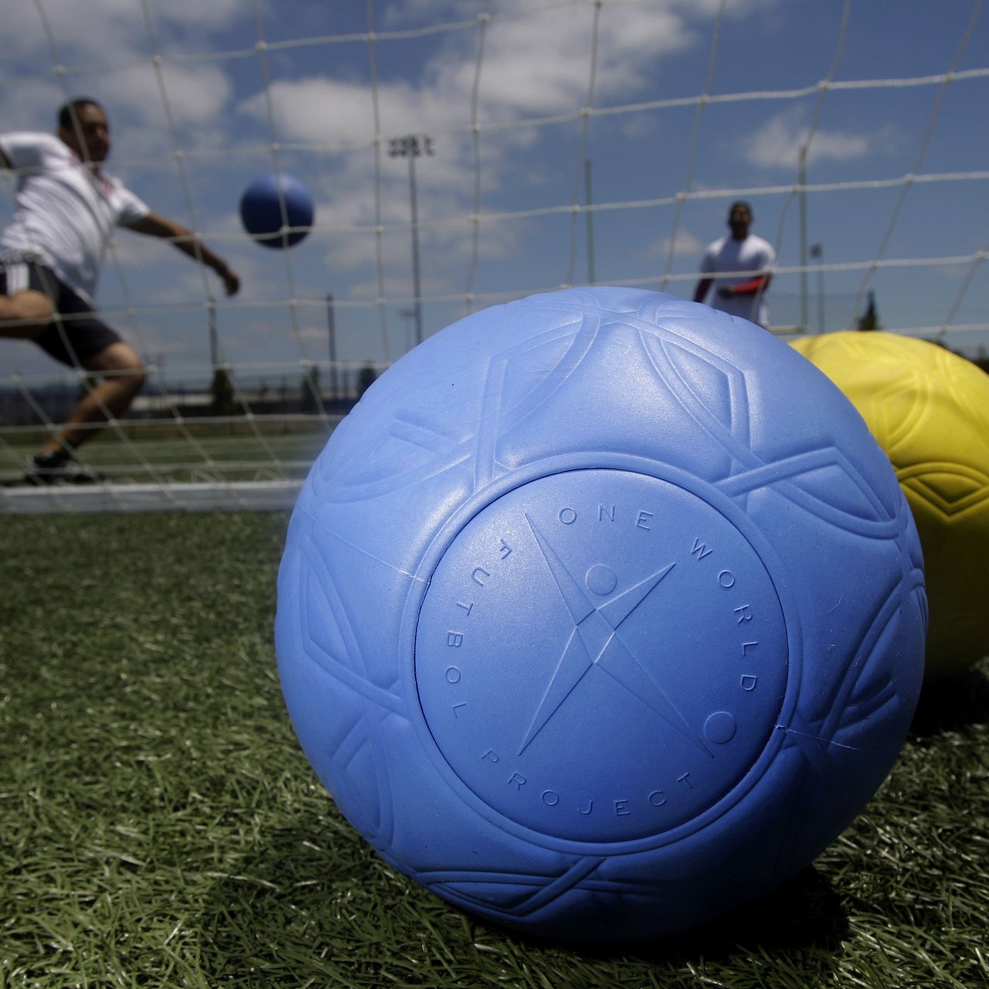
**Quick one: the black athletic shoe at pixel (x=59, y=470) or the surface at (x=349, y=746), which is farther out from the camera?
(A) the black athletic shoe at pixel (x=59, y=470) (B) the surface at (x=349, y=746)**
(A) the black athletic shoe at pixel (x=59, y=470)

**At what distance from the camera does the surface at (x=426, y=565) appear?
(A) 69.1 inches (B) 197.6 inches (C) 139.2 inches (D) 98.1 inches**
(A) 69.1 inches

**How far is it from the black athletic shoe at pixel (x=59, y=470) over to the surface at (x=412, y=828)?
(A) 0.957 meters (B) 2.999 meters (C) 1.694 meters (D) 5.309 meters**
(B) 2.999 meters

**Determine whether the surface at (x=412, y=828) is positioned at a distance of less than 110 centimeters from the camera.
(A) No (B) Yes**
(A) No

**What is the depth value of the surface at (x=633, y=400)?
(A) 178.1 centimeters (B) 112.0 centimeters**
(A) 178.1 centimeters

